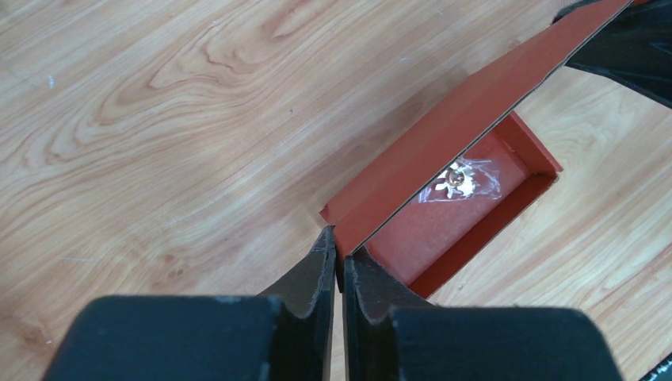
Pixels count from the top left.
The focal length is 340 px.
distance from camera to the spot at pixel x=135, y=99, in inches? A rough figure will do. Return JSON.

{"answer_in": 8}

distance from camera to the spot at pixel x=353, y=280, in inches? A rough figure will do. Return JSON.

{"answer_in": 3}

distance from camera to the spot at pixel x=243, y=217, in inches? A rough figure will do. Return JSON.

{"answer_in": 9}

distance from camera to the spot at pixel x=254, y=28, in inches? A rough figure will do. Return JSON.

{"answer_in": 9}

